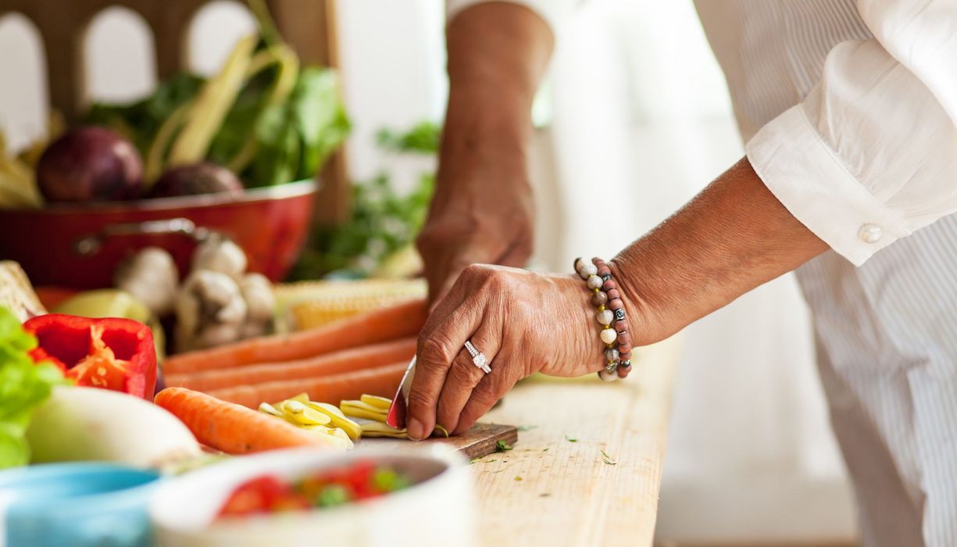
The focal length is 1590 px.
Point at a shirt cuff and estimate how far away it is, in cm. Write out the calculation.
Position in the image: (822, 189)
Edge pixels: (761, 130), (881, 248)
Size in pixels = √((881 - 761)² + (248 - 130)²) = 168 px
True size ≈ 9.4 cm
Depth = focal length · true size / size in pixels = 1590 · 9.4 / 168 = 89.0 cm
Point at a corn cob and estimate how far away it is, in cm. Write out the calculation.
Position in the image: (341, 299)
Edge pixels: (279, 306), (426, 287)
Size in pixels = √((426 - 279)² + (306 - 287)²) = 148 px
True size ≈ 11.5 cm
Depth = focal length · true size / size in pixels = 1590 · 11.5 / 148 = 123.5 cm
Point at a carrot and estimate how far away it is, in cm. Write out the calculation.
Position in the image: (306, 340)
Edge pixels: (162, 369), (426, 315)
Size in pixels = √((426 - 162)² + (369 - 315)²) = 269 px
True size ≈ 19.5 cm
Depth = focal length · true size / size in pixels = 1590 · 19.5 / 269 = 115.3 cm
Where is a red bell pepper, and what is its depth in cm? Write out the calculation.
Position in the image: (98, 351)
Edge pixels: (23, 327), (155, 370)
Size in pixels = √((155 - 23)² + (370 - 327)²) = 139 px
True size ≈ 7.4 cm
Depth = focal length · true size / size in pixels = 1590 · 7.4 / 139 = 84.6 cm
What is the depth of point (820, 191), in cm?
88.0
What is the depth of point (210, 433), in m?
0.854
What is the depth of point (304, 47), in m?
1.563
